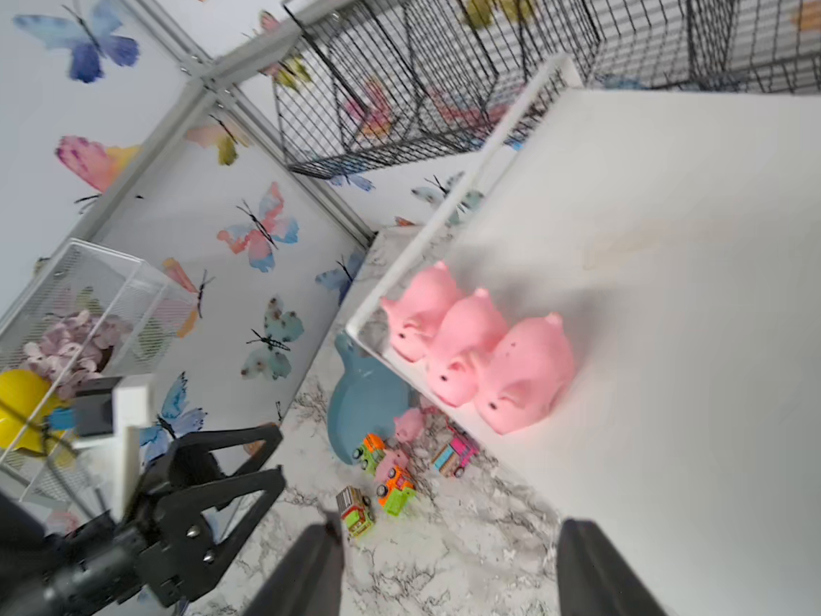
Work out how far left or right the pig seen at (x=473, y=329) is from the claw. Something like 1.5 cm right.
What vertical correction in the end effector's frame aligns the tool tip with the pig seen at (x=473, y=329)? It's 2.4 cm down in the gripper's frame.
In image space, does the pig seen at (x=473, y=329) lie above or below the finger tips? In the image, the pig seen at (x=473, y=329) is above the finger tips.
